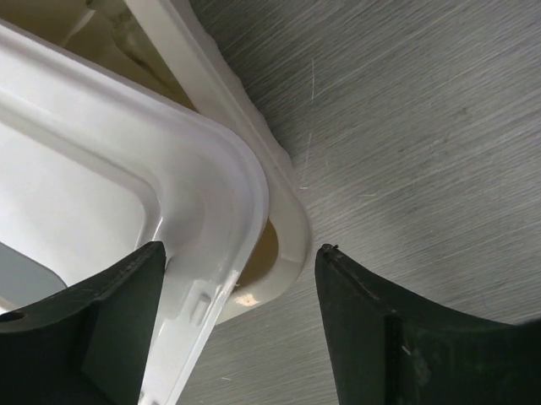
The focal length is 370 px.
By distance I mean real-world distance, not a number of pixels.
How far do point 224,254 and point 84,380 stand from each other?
2.81 inches

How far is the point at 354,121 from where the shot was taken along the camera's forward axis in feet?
0.886

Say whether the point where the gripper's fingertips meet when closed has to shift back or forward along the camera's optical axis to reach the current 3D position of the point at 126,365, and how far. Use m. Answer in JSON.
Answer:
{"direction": "back", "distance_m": 0.050}

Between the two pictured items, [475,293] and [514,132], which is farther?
[475,293]

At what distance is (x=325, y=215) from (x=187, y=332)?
0.565 feet

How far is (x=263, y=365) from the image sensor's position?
1.165ft

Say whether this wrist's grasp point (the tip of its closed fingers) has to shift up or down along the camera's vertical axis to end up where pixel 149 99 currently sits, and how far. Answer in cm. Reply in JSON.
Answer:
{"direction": "up", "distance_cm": 5.9}

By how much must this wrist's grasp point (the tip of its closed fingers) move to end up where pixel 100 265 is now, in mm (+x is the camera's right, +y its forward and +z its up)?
(-59, 2, -7)

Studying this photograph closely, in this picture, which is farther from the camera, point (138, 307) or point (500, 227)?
point (500, 227)

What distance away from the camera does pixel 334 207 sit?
293 millimetres

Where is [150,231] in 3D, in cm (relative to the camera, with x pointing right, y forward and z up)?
(-4.8, 14.2, -1.2)

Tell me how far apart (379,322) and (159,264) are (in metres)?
0.085

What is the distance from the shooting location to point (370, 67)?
258 mm

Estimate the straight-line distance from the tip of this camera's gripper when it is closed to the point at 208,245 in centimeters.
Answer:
1.4

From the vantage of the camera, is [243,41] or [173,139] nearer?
[173,139]

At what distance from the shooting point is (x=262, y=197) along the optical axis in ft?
0.450

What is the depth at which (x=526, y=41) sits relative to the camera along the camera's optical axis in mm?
237

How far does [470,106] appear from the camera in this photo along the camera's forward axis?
253mm

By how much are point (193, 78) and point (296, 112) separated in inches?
5.80

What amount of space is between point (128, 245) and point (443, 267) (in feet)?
0.796

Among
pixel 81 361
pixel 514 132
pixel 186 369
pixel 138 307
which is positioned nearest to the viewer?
pixel 81 361

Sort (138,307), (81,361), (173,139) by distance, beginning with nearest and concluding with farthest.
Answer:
(81,361), (138,307), (173,139)

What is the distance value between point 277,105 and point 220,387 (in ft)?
0.955

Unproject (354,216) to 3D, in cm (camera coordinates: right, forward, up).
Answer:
(6.5, 29.2, -1.1)

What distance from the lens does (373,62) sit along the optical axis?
0.256 m

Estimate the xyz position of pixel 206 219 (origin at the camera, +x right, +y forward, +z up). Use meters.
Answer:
(-0.024, 0.137, -0.007)

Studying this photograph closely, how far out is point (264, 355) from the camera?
1.155ft
